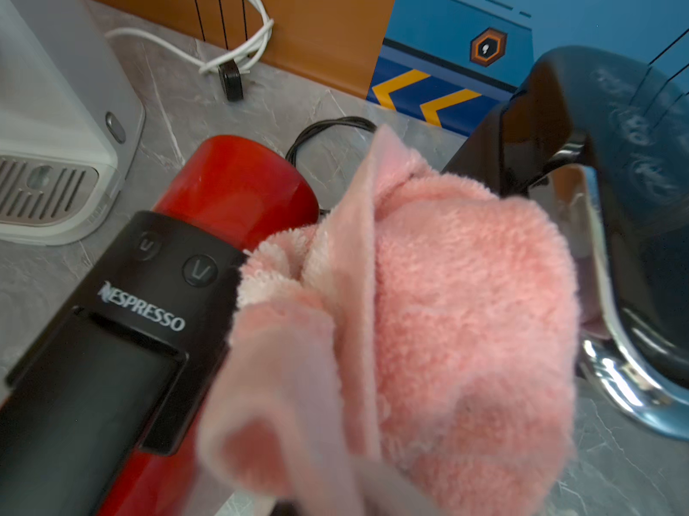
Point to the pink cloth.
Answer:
(465, 290)

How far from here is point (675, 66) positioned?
0.357m

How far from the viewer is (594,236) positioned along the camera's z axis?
118 millimetres

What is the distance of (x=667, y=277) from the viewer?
0.116 meters

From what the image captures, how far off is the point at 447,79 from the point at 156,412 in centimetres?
49.6

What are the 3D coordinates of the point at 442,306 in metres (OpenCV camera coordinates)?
(0.023, 0.011, 0.069)

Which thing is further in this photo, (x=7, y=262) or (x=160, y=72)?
(x=160, y=72)

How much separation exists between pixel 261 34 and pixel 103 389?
45.7cm

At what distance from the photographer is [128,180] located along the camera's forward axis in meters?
0.333

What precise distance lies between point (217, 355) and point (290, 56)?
1.563 feet

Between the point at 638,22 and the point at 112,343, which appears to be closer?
the point at 112,343

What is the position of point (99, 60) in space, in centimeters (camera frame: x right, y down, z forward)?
(-24.1, -18.1, 27.7)

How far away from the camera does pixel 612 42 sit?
13.84 inches

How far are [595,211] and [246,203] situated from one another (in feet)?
0.503

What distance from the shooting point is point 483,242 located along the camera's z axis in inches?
2.75

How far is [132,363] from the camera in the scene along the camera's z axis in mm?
100

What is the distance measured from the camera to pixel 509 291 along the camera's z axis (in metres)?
0.068

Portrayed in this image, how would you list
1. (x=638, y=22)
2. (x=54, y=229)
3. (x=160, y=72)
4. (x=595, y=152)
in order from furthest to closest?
(x=160, y=72) → (x=638, y=22) → (x=54, y=229) → (x=595, y=152)
